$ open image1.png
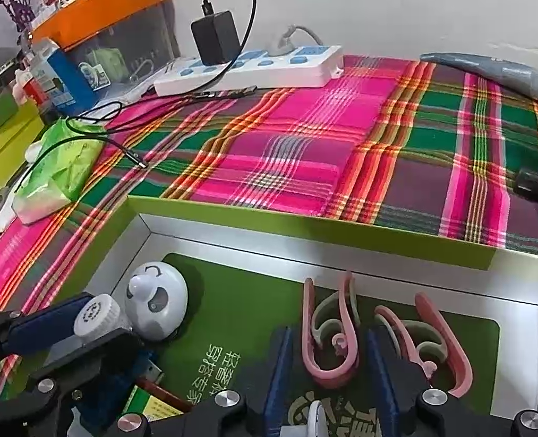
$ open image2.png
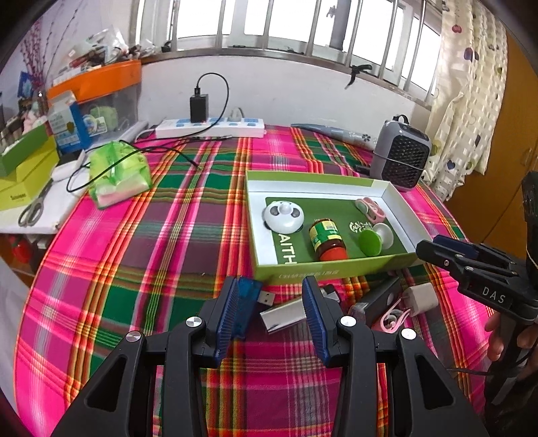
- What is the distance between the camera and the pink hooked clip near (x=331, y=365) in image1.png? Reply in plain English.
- The camera sees the pink hooked clip near (x=331, y=365) in image1.png at a depth of 0.117 m.
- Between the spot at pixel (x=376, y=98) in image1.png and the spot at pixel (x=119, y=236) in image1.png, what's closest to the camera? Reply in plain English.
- In the comparison between the spot at pixel (x=376, y=98) in image1.png and the spot at pixel (x=119, y=236) in image1.png, the closer to the camera is the spot at pixel (x=119, y=236) in image1.png.
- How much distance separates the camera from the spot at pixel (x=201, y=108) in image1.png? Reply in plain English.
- The distance between the lens and the spot at pixel (x=201, y=108) in image1.png is 0.355 m.
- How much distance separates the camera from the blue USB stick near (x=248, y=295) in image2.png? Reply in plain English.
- Relative to the camera, the blue USB stick near (x=248, y=295) in image2.png sits at a depth of 0.166 m.
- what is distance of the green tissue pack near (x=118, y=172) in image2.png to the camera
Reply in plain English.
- The camera sees the green tissue pack near (x=118, y=172) in image2.png at a depth of 0.222 m.
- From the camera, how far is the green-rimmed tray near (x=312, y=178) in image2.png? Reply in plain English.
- From the lens, the green-rimmed tray near (x=312, y=178) in image2.png is about 0.280 m away.
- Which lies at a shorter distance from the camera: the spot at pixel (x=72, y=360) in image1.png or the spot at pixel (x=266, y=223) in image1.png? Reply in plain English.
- For the spot at pixel (x=72, y=360) in image1.png versus the spot at pixel (x=266, y=223) in image1.png, closer to the camera is the spot at pixel (x=72, y=360) in image1.png.
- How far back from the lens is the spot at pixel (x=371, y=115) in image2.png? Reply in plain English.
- The camera's distance to the spot at pixel (x=371, y=115) in image2.png comes out to 0.608 m.
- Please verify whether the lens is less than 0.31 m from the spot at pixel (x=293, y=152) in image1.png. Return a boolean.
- True
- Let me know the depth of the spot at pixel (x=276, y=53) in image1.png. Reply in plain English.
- Seen from the camera, the spot at pixel (x=276, y=53) in image1.png lies at a depth of 0.348 m.
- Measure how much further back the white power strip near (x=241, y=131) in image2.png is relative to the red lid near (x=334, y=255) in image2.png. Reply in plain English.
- Subtracting the depth of the red lid near (x=334, y=255) in image2.png from that of the white power strip near (x=241, y=131) in image2.png gives 0.225 m.
